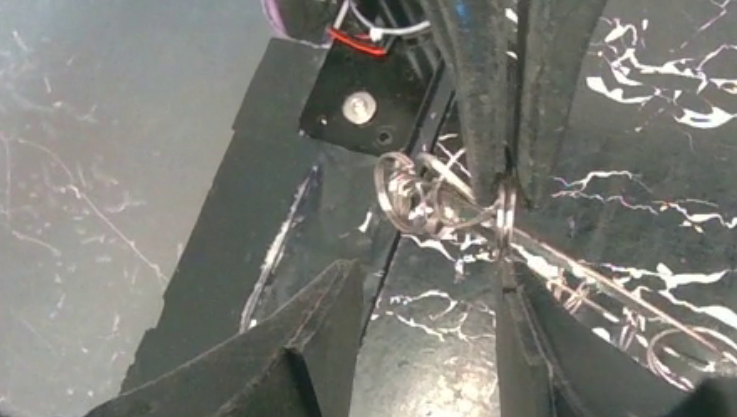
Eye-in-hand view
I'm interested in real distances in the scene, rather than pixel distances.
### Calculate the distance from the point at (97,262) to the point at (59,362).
Approx. 6.0 cm.

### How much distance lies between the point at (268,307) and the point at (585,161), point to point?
Approx. 18.9 cm.

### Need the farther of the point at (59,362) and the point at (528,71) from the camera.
The point at (59,362).

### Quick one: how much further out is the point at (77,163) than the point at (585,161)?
Approx. 10.5 cm.

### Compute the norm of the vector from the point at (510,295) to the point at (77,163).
Approx. 41.7 cm.

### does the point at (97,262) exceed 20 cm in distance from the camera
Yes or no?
Yes.

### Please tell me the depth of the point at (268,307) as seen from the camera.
Approx. 40.8 cm.

